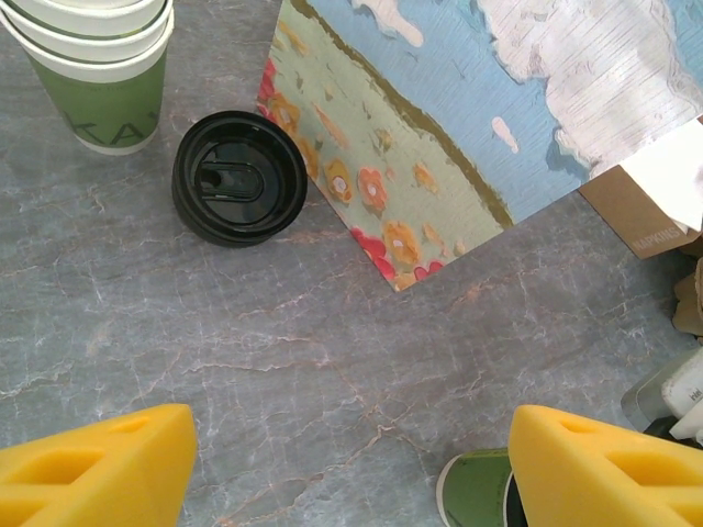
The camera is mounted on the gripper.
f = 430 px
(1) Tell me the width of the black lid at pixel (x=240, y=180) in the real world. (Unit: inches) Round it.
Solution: Approx. 4 inches.
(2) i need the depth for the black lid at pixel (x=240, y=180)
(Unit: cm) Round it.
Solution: Approx. 31 centimetres.
